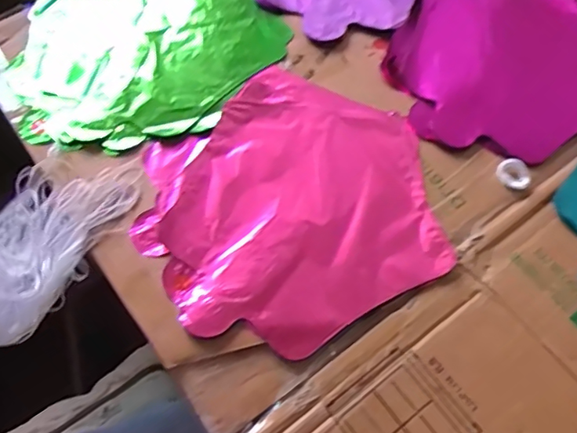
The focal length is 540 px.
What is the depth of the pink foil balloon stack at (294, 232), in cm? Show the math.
Endpoints: (163, 286), (414, 134)
Real size ≈ 25.7 cm
Size in pixels = √((414 − 163)² + (286 − 134)²) = 293 px
Distance = focal length × real size / size in pixels = 540 × 25.7 / 293 = 47.4 cm
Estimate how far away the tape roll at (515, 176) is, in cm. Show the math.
Endpoints: (495, 174), (530, 174)
Real size ≈ 3.2 cm
Size in pixels = 530 − 495 = 35 px
Distance = focal length × real size / size in pixels = 540 × 3.2 / 35 = 49.4 cm
